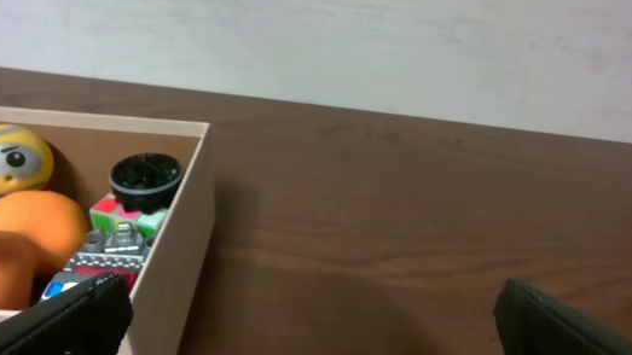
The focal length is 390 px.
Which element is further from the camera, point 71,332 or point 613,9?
point 613,9

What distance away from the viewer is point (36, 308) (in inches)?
2.82

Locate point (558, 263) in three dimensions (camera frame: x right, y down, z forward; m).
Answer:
(0.222, 0.079, 0.363)

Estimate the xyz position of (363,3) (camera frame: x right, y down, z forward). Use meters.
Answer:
(0.064, -0.238, 0.526)

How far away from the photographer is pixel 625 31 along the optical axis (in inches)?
20.67

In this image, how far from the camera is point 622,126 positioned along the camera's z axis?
23.52 inches

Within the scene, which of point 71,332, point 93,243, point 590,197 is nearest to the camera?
point 71,332

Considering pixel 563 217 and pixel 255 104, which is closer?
pixel 563 217

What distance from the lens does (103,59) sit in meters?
0.599

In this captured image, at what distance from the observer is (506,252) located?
1.209 feet

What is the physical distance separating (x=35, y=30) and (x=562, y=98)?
80.4 cm

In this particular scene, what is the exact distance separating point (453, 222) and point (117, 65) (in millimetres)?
542

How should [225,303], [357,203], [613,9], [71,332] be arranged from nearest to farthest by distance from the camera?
1. [71,332]
2. [225,303]
3. [357,203]
4. [613,9]

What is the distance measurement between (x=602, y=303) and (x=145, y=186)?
1.228 feet

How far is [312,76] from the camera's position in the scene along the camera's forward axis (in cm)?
59.0

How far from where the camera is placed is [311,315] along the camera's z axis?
0.958 feet

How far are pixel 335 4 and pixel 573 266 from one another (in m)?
0.415

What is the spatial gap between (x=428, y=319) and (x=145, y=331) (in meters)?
0.203

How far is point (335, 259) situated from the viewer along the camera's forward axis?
342 mm

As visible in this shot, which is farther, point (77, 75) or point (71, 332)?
point (77, 75)

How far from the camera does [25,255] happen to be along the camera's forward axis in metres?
0.241

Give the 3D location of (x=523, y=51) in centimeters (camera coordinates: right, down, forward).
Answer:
(29.2, -17.7, 54.7)

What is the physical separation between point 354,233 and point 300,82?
1.001ft
